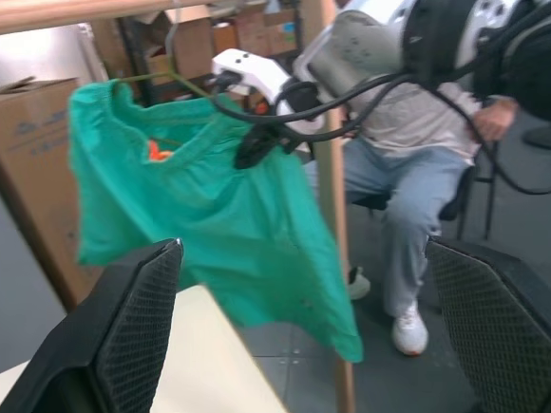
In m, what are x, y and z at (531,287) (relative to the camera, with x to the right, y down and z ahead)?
(0.048, 0.015, 0.069)

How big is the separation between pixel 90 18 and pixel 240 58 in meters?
0.158

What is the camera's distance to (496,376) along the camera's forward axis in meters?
0.073

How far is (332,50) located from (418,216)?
2.436 feet

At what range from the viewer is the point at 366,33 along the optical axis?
0.280m

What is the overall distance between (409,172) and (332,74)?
2.747 ft

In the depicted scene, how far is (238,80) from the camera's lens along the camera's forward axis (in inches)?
14.17

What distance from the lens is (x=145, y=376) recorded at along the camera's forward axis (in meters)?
0.075

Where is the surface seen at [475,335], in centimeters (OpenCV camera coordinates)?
(4.4, 2.8, 8.1)

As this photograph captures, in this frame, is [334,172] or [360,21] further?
[334,172]

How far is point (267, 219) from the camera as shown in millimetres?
443

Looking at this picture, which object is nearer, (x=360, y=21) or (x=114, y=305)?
(x=114, y=305)

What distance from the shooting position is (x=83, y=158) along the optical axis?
1.464 ft

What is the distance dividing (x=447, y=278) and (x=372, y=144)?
1.229m

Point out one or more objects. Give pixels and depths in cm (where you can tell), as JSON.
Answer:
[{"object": "wire hanger", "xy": [156, 79]}, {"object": "teal-green shorts", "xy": [217, 205], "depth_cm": 44.5}, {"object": "person", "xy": [417, 157], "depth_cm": 114.3}, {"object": "orange tag", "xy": [158, 153], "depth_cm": 44.2}, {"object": "post", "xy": [328, 225]}]

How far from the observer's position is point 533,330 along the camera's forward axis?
6.4 cm

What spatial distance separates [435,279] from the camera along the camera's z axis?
10.2 centimetres

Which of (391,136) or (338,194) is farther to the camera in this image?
(391,136)
